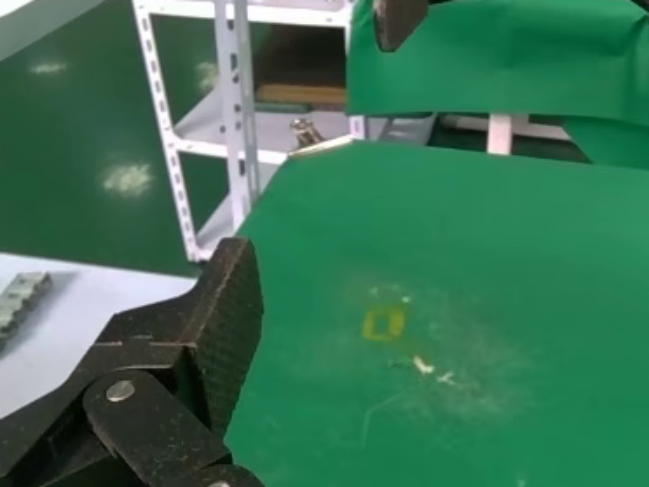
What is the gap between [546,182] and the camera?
792 mm

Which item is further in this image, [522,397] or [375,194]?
[375,194]

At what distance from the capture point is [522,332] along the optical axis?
0.612m

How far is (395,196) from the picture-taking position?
0.779 m

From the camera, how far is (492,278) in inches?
26.28

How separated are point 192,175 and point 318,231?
174.4cm

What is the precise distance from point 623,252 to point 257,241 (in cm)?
34.5

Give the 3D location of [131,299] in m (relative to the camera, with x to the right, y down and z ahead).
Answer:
(-0.202, 0.059, 0.864)

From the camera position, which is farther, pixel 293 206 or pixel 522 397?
pixel 293 206

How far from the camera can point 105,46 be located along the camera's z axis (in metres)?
3.249

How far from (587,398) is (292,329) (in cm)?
23.8

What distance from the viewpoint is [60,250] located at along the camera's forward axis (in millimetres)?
2204

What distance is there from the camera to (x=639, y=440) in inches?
20.44

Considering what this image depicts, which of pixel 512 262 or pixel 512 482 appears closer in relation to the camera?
pixel 512 482

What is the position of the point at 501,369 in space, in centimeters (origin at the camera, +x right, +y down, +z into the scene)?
(13.8, 9.8, 58.1)

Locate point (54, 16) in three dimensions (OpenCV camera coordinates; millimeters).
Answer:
(-171, -147, 515)

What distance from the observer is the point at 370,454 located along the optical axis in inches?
20.63

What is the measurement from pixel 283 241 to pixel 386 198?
122mm

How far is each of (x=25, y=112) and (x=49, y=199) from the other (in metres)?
0.578

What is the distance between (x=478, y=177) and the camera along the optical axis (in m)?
0.804

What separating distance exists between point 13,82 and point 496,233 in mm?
2694
